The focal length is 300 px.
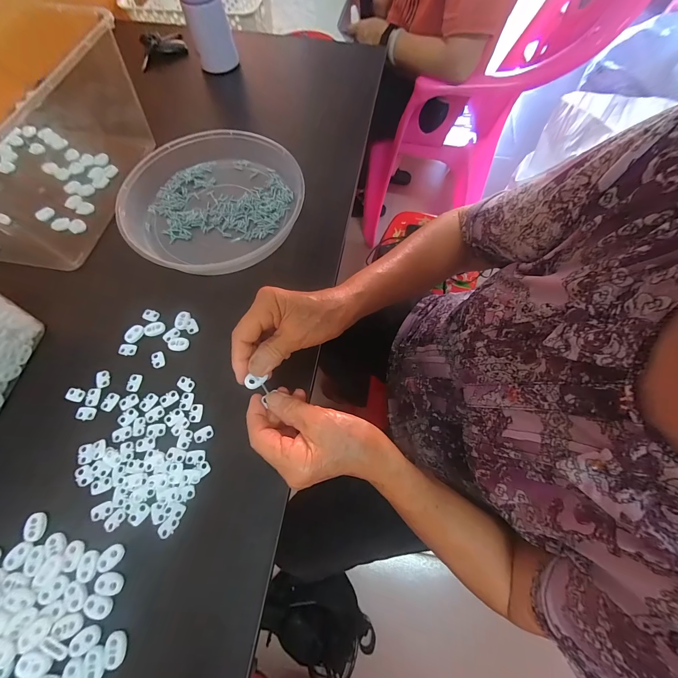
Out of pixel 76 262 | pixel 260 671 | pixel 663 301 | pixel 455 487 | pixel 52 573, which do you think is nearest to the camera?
pixel 663 301

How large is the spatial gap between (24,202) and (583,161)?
67.6 centimetres

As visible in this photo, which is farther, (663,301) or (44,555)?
(44,555)

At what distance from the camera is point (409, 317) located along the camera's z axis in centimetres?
51.7

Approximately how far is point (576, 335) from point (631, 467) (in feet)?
0.26

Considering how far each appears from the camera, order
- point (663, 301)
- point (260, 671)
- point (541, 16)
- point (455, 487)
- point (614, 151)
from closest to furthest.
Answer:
point (663, 301)
point (614, 151)
point (455, 487)
point (260, 671)
point (541, 16)

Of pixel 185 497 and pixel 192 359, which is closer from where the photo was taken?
pixel 185 497

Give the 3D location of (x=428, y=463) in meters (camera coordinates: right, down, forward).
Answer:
(0.111, 0.154, 0.368)

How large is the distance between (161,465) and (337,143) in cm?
87.1

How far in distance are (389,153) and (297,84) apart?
439 mm

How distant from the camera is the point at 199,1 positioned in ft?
1.56

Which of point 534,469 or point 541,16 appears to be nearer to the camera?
point 534,469

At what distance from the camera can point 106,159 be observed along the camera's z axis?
45.3 centimetres

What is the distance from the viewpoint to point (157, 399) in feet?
1.03

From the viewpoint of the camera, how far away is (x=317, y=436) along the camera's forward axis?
230mm

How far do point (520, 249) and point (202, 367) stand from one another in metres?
0.34

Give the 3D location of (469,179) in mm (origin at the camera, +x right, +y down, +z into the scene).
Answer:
(512, -627, 1166)

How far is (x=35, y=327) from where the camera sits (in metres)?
0.34

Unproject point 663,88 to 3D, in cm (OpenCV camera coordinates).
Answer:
(163.5, -126.5, 149.7)

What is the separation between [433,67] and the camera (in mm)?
744

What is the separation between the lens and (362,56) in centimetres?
61.7

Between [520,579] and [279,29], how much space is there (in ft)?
4.02

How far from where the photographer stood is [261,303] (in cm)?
25.5
